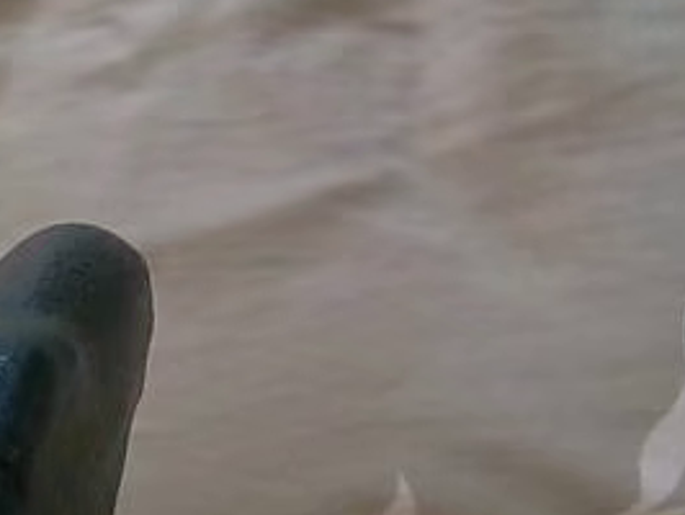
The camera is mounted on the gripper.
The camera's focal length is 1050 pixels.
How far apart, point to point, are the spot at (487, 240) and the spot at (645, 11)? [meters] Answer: Close to 0.095 meters.
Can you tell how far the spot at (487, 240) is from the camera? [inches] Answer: It's 11.7 inches away.
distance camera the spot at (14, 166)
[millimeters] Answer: 324 millimeters or so.
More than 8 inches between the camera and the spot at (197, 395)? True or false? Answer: True
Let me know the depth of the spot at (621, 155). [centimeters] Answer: 30.5 centimeters from the camera.
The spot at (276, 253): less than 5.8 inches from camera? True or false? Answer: False
